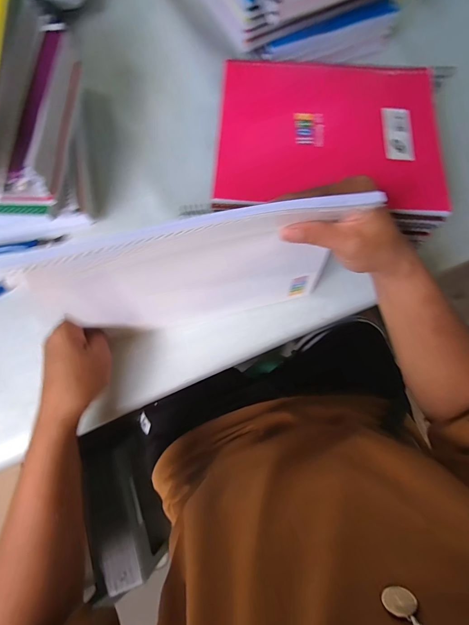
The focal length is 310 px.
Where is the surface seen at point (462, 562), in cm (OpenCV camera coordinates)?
(12.8, 14.0, 18.4)

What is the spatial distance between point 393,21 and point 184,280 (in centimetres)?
49.5

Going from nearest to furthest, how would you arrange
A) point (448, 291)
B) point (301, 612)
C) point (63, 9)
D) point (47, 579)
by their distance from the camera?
point (301, 612), point (47, 579), point (63, 9), point (448, 291)

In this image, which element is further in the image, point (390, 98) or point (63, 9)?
point (63, 9)

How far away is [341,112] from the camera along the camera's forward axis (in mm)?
349

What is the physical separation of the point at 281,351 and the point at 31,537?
0.445 meters

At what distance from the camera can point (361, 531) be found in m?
0.219

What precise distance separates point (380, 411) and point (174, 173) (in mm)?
440

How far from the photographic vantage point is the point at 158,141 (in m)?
0.429

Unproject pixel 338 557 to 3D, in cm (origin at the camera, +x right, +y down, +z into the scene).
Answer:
(6.6, 15.7, 20.7)

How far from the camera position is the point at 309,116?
1.142 ft

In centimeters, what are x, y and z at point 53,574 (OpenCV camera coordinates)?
(-14.7, 21.1, 25.4)

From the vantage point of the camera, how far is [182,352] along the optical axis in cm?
37.3

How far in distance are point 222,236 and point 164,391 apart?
19.7 centimetres

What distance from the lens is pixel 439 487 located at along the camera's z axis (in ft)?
0.759

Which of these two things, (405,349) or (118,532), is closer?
(405,349)

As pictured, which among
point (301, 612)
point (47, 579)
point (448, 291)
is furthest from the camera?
point (448, 291)

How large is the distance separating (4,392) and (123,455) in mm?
651

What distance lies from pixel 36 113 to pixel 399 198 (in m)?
0.391

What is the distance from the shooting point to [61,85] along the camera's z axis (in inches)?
13.12

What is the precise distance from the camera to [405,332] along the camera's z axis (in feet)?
0.995

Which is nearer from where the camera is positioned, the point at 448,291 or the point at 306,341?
the point at 306,341

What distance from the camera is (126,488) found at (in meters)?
0.896
